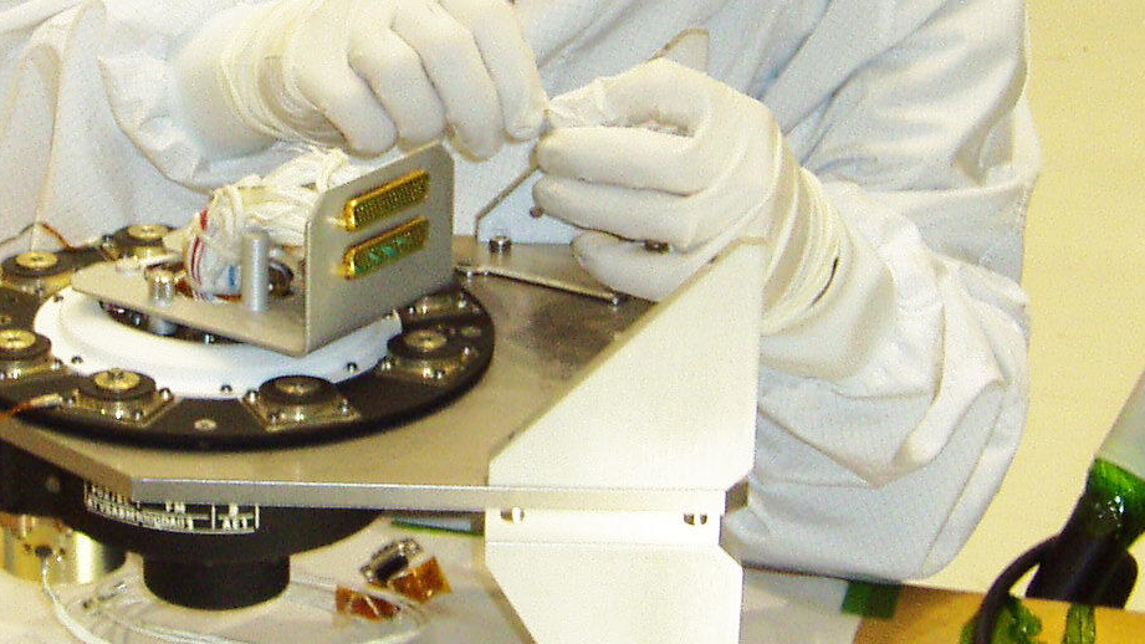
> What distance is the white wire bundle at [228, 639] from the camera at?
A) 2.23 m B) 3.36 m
A)
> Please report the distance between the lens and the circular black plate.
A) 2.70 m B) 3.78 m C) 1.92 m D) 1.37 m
C)
